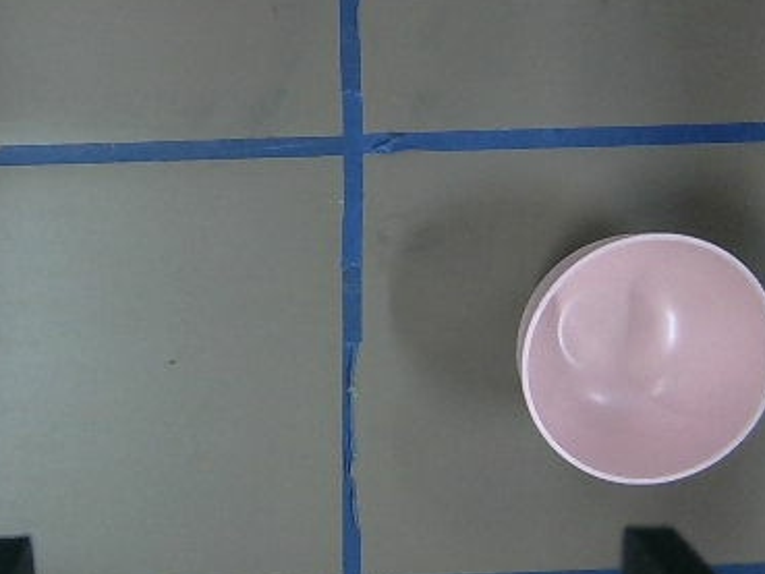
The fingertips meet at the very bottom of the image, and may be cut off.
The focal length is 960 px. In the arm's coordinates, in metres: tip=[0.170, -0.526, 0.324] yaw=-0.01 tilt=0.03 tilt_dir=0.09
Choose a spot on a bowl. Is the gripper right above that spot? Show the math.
Bowl: pixel (649, 340)
Going straight down, the gripper lands at: (264, 258)
Offset right in the image: about 0.194 m
Offset up in the image: about -0.048 m
Image right, in the arm's axes = (cos(yaw), sin(yaw)) = (cos(-0.01), sin(-0.01)) = (1.000, -0.010)
Image up, in the arm's axes = (-sin(yaw), cos(yaw)) = (0.010, 1.000)
Move = offset right * image right + offset up * image up = 0.194 * (1.000, -0.010) + (-0.048) * (0.010, 1.000) = (0.194, -0.050) m
Target = tip + move = (0.170, -0.526) + (0.194, -0.050) = (0.364, -0.576) m
Distance to move = sqrt(0.194^2 + (-0.050)^2) = 0.200 m
Lined up (within 0.02 m)? 0.200 >= 0.02, so no
